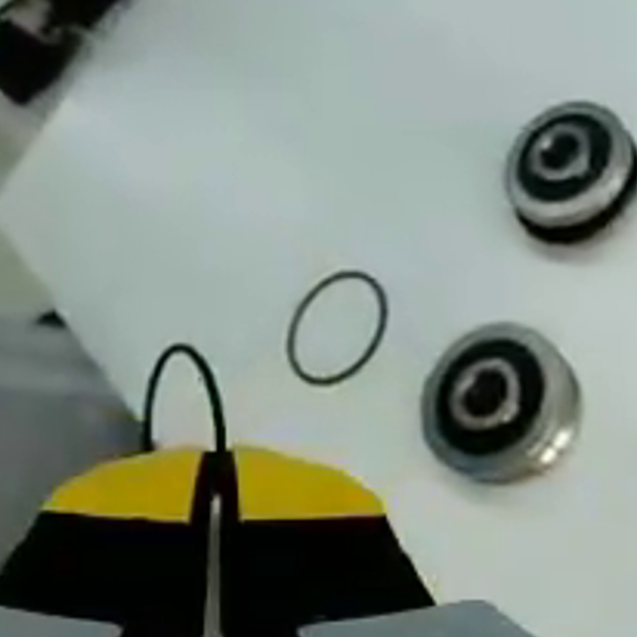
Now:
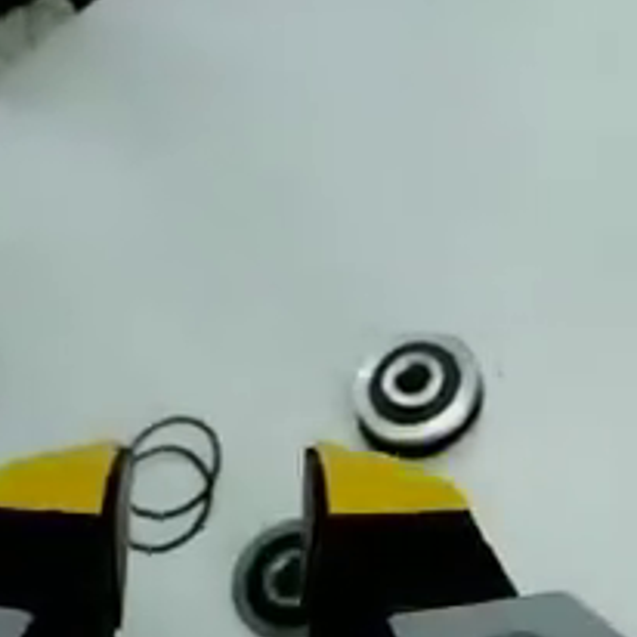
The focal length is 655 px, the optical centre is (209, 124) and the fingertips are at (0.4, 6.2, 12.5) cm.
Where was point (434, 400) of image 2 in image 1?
[586, 170]
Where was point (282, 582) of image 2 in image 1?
[475, 402]
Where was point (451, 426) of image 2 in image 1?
[612, 193]
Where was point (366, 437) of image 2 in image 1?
[526, 226]
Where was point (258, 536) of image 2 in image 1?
[443, 356]
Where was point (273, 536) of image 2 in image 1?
[460, 350]
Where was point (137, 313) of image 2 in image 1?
[280, 194]
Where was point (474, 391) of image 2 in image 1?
[629, 150]
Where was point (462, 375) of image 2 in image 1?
[611, 138]
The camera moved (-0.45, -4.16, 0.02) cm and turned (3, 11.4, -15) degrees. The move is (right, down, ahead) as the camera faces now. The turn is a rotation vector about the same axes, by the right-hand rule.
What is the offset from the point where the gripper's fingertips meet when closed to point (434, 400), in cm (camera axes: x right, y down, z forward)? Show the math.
Match in image 1: (586, 170)
Lens distortion: too large to triangulate
Depth by eye ≈ 18.4 cm
Right of the camera ≈ 7.1 cm
Down from the camera ≈ 8.7 cm
Offset = (right, down, depth) - fingertips = (7.1, 8.7, 18.4) - (0.4, 6.2, 12.5) = (6.7, 2.5, 5.9) cm
Would the fingertips close on that exact spot? no
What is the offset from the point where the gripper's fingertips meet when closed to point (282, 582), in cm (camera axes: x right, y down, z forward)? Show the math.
Match in image 1: (475, 402)
Lens distortion: too large to triangulate
Depth by eye ≈ 15.5 cm
Right of the camera ≈ 2.1 cm
Down from the camera ≈ 13.3 cm
Offset = (right, down, depth) - fingertips = (2.1, 13.3, 15.5) - (0.4, 6.2, 12.5) = (1.7, 7.1, 3.0) cm
Would the fingertips close on that exact spot? no
